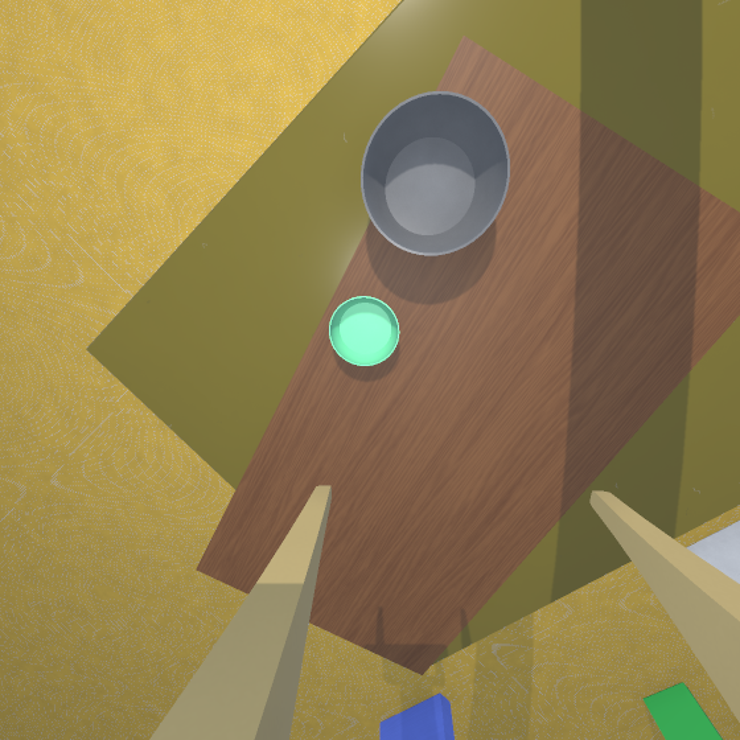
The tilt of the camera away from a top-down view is 18 deg.
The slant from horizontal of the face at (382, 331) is 0 deg.
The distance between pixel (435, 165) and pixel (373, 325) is 0.13 metres.
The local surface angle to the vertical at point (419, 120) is 25 deg.
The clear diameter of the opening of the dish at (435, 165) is 0.10 metres.
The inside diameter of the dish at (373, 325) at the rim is 0.06 metres.
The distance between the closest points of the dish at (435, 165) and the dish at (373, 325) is 0.04 metres.
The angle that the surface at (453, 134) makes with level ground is 60 deg.
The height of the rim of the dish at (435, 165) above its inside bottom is 0.04 metres.
